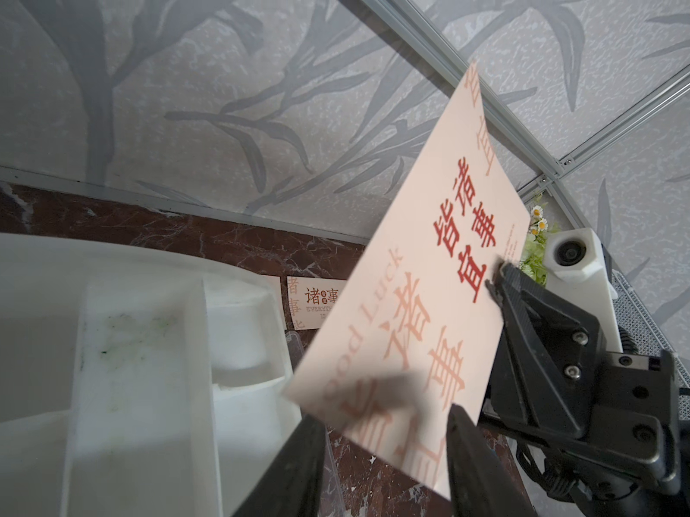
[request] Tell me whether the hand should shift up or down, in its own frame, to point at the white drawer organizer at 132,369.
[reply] Go down.
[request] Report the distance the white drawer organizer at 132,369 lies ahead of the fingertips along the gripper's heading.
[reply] Approx. 0.062 meters.
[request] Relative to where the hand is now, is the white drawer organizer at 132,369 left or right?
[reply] The white drawer organizer at 132,369? left.
